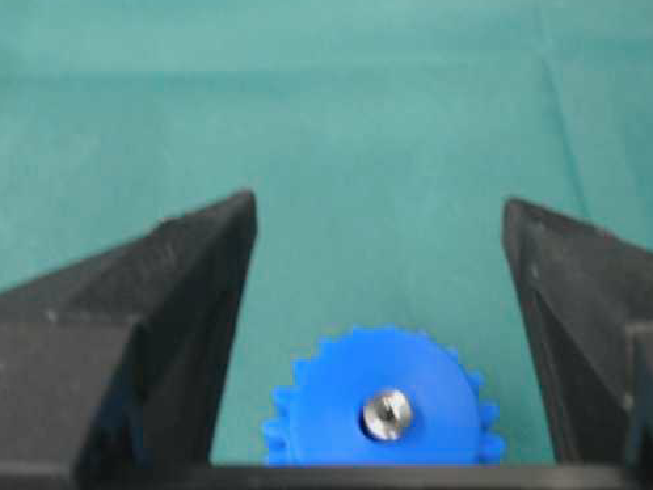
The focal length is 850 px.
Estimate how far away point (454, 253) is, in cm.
29.3
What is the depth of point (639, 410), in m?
0.10
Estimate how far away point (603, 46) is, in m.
0.35
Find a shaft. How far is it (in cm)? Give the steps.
Pixel: (387, 413)
Endpoints: (369, 434), (406, 397)
Size in pixels = √((406 − 369)² + (434 − 397)²) = 52 px
Actual size ≈ 1.3 cm
Distance = focal length × actual size ÷ size in pixels = 850 × 1.3 ÷ 52 = 21.2 cm
